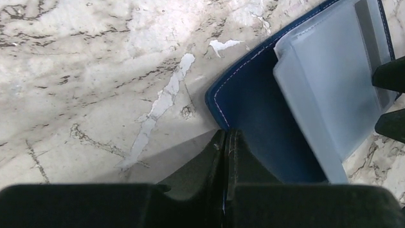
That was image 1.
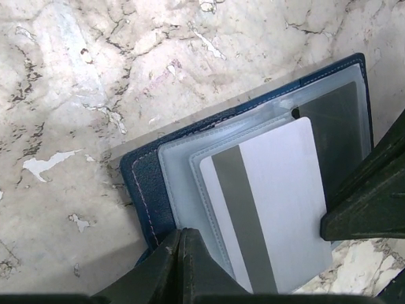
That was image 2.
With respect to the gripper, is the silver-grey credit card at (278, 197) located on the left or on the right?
Right for the silver-grey credit card at (278, 197).
